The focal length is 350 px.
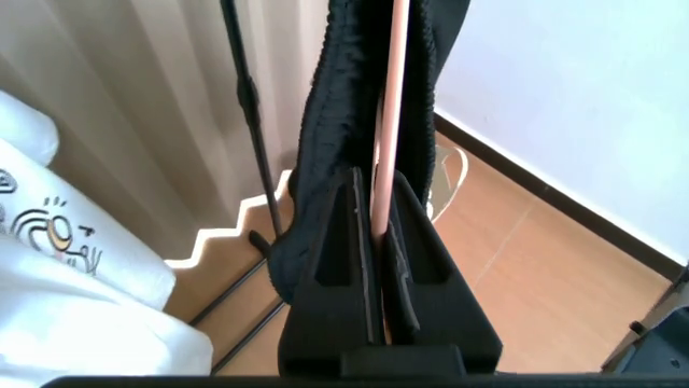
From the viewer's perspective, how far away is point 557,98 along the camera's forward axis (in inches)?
47.74

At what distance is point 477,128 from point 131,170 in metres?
1.327

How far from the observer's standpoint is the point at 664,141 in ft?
3.464

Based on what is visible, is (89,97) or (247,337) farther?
(247,337)

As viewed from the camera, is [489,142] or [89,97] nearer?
[89,97]

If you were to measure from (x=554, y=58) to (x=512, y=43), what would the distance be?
0.149 m

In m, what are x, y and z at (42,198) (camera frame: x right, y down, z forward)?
(-0.429, 0.009, 0.496)

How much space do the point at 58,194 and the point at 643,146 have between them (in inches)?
60.06

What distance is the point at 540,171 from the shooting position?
143.4cm

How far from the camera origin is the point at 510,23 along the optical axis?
1179 millimetres

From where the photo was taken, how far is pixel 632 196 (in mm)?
1221

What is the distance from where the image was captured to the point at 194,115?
0.857 m

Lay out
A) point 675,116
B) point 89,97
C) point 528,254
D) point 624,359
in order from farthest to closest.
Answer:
point 528,254
point 675,116
point 89,97
point 624,359

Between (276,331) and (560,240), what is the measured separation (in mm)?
1176

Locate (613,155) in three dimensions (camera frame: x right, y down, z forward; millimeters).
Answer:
(937, -127, 1186)

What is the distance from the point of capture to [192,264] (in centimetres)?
124.6

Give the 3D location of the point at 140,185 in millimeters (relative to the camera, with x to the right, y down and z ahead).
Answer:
(-505, -17, 874)

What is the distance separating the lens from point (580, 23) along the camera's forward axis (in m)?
1.039

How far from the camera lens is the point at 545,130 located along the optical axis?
4.297ft

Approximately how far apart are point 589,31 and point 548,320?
3.159ft

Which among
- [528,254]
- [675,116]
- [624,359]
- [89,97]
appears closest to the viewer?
[624,359]

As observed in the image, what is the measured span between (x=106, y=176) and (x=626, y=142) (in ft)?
4.986

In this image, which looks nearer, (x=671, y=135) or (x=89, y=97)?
(x=89, y=97)
